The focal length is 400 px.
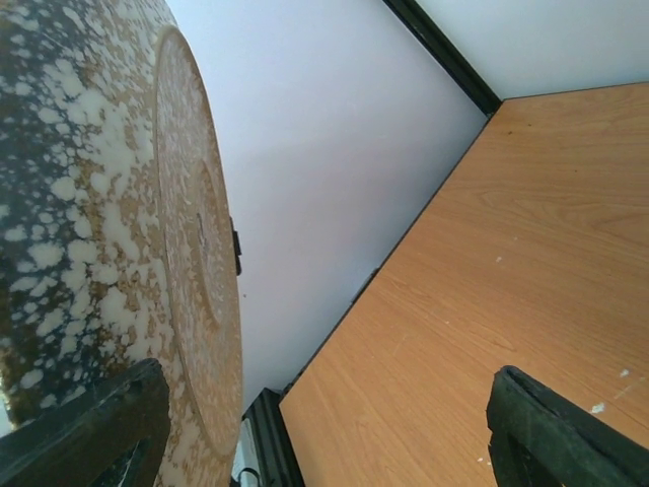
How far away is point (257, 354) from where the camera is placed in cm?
79.1

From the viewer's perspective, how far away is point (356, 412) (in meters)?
0.566

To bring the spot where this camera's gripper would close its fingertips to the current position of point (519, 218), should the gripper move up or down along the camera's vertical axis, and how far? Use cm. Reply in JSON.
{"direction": "up", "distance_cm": 6.4}

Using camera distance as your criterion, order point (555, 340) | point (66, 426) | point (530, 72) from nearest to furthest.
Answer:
1. point (66, 426)
2. point (555, 340)
3. point (530, 72)

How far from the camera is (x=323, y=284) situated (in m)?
0.793

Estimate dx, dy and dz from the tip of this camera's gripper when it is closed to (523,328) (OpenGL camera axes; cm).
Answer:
(22.0, -6.3, -34.1)

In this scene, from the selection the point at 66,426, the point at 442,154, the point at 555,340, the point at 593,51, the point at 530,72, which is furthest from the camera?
the point at 442,154

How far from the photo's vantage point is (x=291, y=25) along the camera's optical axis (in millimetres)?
656

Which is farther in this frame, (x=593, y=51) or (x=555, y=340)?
(x=593, y=51)

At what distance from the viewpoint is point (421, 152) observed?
0.781 meters

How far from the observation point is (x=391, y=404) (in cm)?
52.2

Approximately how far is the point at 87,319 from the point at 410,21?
29.82 inches

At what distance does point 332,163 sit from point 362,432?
0.452 meters

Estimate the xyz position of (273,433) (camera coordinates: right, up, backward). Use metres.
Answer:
(-0.089, -0.335, -0.688)

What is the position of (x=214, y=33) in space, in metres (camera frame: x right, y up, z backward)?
(-0.175, 0.331, -0.627)

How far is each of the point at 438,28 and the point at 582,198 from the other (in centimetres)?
41.5

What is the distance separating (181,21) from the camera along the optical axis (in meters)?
0.609

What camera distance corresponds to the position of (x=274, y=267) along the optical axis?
2.478ft

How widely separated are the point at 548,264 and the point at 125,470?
48.5cm

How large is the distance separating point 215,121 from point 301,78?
0.165 m

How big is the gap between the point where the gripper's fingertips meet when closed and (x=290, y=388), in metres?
0.712

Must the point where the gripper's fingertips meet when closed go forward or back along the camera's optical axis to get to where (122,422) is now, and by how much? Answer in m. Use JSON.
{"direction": "back", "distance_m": 0.020}

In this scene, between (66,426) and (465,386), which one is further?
(465,386)

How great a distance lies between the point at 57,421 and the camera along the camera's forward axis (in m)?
0.065

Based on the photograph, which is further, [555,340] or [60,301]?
[555,340]

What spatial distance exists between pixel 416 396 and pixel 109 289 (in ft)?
1.580

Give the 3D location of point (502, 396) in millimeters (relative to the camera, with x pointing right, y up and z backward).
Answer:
(40, -35, -89)
